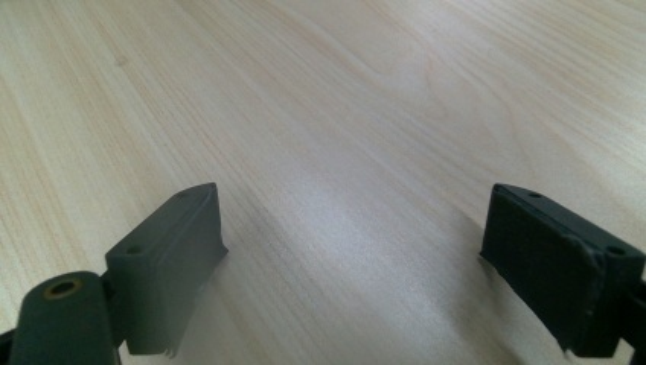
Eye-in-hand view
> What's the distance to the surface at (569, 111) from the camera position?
128 millimeters
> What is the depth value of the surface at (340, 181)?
113 millimeters
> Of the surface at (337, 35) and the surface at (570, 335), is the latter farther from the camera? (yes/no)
No
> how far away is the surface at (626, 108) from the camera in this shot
128 millimeters
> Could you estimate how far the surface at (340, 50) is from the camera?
144 millimeters
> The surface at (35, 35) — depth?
150 millimeters
